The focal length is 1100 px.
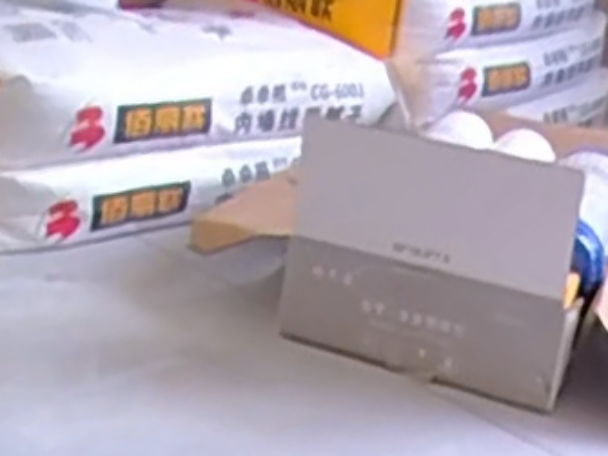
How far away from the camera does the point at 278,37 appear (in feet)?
3.51

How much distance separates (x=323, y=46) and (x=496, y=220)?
454mm

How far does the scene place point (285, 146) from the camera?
3.444ft

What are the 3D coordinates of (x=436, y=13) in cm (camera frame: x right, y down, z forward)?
(14.2, -22.9, 117.7)

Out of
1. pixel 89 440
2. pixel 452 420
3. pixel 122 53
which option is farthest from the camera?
pixel 122 53

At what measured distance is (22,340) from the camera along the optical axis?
0.77 metres

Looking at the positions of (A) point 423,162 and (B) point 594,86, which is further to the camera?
(B) point 594,86

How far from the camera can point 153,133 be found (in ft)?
3.07

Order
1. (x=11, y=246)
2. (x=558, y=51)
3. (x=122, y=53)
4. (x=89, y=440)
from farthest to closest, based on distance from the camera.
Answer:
1. (x=558, y=51)
2. (x=122, y=53)
3. (x=11, y=246)
4. (x=89, y=440)

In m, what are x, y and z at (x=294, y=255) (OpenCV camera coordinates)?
(-0.007, 0.019, 0.778)

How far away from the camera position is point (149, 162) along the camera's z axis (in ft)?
3.13

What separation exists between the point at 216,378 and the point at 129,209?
0.802 ft

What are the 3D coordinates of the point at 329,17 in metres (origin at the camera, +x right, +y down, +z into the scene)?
(0.028, -0.232, 1.205)

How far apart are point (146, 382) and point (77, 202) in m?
0.24

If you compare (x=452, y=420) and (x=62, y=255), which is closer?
(x=452, y=420)

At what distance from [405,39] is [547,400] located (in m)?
0.52

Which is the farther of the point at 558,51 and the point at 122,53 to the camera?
the point at 558,51

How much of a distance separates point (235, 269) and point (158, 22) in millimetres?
236

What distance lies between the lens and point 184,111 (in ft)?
3.08

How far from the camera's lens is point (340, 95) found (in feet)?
3.52

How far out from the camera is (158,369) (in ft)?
2.42

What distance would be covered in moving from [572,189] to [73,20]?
487mm

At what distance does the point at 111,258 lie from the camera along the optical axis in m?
0.92
